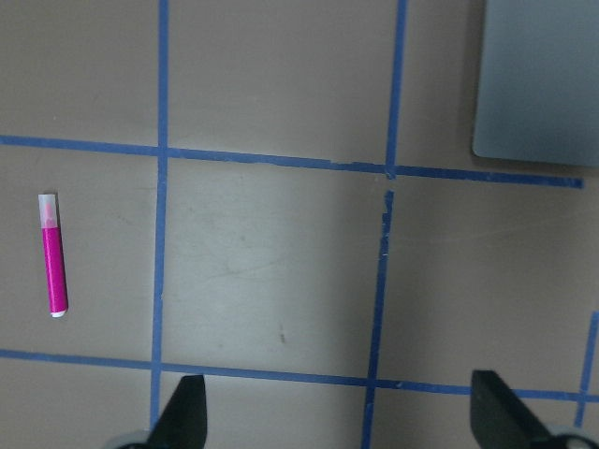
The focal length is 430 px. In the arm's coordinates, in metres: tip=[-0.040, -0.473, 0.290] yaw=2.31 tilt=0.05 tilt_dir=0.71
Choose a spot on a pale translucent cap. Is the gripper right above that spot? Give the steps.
Pale translucent cap: pixel (49, 217)
Going straight down, the gripper lands at: (314, 237)
Gap right in the image: about -0.273 m
Gap up in the image: about 0.026 m
Image right, in the arm's axes = (cos(yaw), sin(yaw)) = (cos(2.31), sin(2.31)) = (-0.674, 0.739)
Image up, in the arm's axes = (-sin(yaw), cos(yaw)) = (-0.739, -0.674)
Move = gap right * image right + gap up * image up = -0.273 * (-0.674, 0.739) + 0.026 * (-0.739, -0.674) = (0.165, -0.219) m
Goal = tip + move = (-0.040, -0.473) + (0.165, -0.219) = (0.125, -0.692) m
Length of the move = sqrt(0.165^2 + (-0.219)^2) = 0.274 m
Lined up (within 0.02 m)? 0.274 >= 0.02, so no
